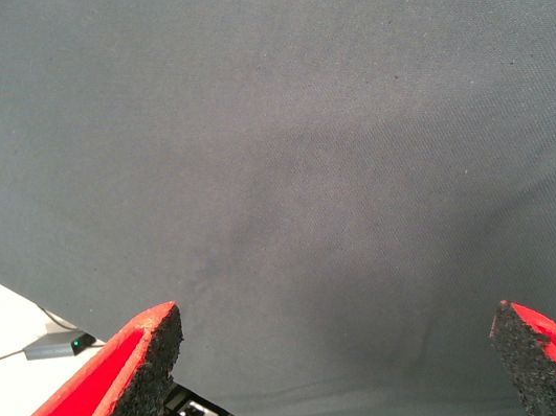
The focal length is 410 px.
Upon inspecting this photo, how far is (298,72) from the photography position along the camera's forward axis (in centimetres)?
17.6

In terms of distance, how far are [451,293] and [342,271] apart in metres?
0.050

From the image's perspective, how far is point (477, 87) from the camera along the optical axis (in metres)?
0.157

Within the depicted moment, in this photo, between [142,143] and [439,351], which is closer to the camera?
[439,351]

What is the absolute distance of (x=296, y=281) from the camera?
195mm

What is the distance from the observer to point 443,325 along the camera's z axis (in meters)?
0.178

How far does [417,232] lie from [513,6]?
0.095m

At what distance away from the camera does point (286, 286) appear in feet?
0.648

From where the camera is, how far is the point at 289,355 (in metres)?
0.204

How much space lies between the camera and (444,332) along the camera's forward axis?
179 mm

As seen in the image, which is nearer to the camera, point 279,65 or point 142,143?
point 279,65

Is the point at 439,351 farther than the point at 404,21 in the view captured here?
Yes

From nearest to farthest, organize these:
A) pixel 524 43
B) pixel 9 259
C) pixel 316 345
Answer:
pixel 524 43
pixel 316 345
pixel 9 259

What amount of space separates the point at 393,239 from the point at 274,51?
0.098m

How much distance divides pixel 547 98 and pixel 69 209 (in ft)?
0.766

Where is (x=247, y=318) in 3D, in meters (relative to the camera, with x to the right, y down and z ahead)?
(-0.015, 0.057, 0.207)

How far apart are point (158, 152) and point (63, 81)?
0.063m

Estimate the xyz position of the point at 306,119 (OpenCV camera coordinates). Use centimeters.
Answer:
(1.3, -3.9, 17.9)

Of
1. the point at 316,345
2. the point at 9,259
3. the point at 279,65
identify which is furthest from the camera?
the point at 9,259

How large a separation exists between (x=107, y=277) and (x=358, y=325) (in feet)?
0.455

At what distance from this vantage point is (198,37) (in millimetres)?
186

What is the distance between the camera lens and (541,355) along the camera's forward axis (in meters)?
0.074

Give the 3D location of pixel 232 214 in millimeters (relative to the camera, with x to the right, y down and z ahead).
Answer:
(-21, 3, 198)
